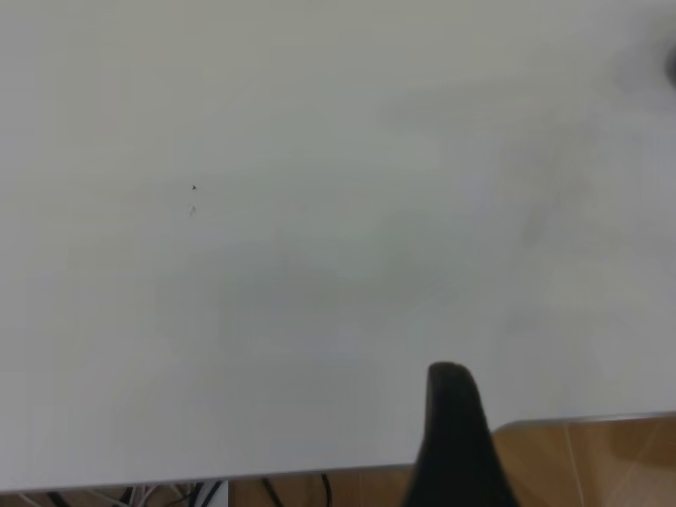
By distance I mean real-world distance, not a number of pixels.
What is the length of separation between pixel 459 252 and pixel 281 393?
18.2 cm

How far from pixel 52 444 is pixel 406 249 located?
11.72 inches

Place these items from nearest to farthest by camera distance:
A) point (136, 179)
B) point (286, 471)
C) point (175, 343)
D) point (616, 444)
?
1. point (286, 471)
2. point (175, 343)
3. point (136, 179)
4. point (616, 444)

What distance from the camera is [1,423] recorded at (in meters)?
0.464

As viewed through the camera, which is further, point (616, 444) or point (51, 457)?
point (616, 444)

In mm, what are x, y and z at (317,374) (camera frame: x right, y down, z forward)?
(-21, 84, 481)

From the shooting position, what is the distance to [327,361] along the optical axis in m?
0.486

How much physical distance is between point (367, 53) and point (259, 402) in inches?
13.44

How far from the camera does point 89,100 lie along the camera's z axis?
583 mm

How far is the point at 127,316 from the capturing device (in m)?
0.498

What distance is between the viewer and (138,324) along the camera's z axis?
0.496 meters

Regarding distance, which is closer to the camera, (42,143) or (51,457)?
(51,457)

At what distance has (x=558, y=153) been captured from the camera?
1.863 feet

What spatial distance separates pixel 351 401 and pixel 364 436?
0.087 feet

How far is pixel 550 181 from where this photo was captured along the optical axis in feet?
1.825

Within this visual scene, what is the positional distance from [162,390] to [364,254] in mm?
187

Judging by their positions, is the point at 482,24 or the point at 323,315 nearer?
the point at 323,315

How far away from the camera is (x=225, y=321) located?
1.634 ft

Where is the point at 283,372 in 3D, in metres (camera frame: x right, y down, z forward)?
(-0.046, 0.083, 0.482)

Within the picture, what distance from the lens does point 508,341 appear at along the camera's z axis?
1.623 ft

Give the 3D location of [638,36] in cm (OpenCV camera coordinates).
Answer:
(28.1, -21.6, 62.7)

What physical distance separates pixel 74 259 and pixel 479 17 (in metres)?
0.433

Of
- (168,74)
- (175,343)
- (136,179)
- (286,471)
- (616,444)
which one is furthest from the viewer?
(616,444)
